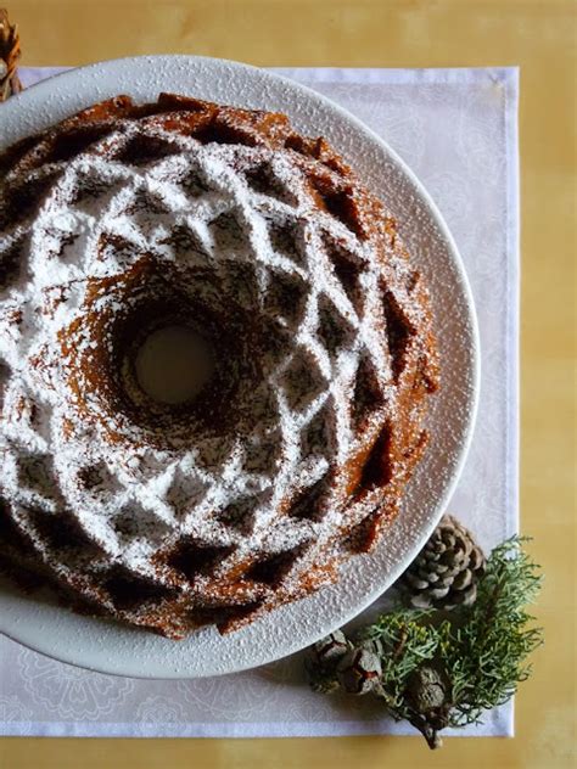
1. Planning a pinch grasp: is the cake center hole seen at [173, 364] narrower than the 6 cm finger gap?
Yes
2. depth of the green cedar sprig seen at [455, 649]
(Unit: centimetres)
Depth: 71.5 cm.
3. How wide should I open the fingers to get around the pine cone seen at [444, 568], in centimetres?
It's about 4.3 cm across.
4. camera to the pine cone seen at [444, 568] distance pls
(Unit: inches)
Around 27.3 in.
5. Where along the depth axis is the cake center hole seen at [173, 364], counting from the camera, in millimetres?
Roughly 677 mm.
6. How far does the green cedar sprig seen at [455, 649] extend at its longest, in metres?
Estimated 0.116 m.
